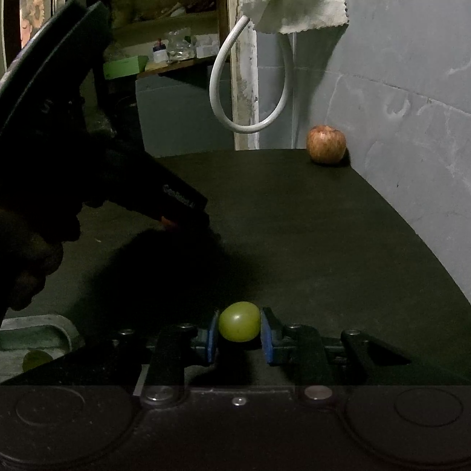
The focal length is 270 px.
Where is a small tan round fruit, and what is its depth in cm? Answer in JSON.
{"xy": [325, 141], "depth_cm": 35.4}
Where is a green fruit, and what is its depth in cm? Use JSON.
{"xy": [239, 321], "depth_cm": 14.1}
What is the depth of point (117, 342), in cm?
8.1
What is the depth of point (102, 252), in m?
0.244
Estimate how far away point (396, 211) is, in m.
0.287
